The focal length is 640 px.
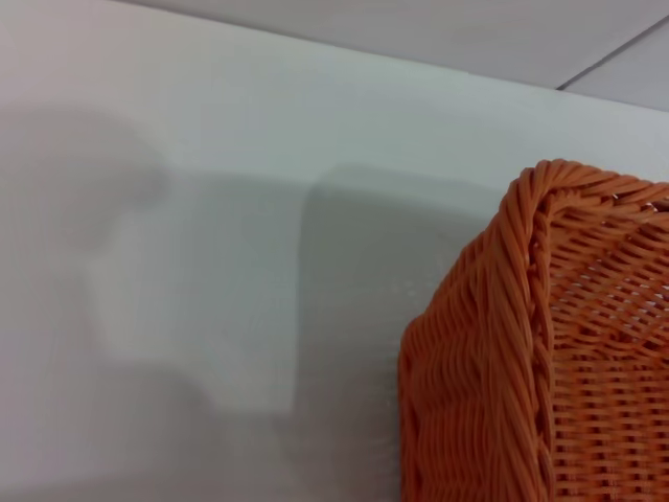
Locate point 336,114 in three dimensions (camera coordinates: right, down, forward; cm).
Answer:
(0.4, -6.8, 31.0)

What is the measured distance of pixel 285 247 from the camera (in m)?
0.28

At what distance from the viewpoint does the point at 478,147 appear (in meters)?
0.35

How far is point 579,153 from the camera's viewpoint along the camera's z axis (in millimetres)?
379

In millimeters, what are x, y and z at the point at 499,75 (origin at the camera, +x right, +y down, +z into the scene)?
(94, -98, 352)

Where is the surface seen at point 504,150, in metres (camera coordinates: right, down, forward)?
(0.098, -0.058, 0.356)

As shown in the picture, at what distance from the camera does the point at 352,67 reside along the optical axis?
0.31 meters

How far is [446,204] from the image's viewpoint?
329 millimetres

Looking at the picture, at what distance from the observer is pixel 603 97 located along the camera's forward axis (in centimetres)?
38.9

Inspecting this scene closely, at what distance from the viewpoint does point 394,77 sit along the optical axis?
1.069 ft

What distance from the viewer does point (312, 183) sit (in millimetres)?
296

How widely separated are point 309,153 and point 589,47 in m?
0.16

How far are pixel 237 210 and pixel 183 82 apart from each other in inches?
2.44

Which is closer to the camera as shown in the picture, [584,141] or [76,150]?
[76,150]

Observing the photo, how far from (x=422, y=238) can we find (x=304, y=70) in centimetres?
10.0

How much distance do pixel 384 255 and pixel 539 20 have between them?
0.13 m

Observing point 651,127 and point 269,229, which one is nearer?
point 269,229

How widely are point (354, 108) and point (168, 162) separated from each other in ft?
0.32

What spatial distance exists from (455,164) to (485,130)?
0.107ft

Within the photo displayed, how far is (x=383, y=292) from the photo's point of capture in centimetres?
29.8
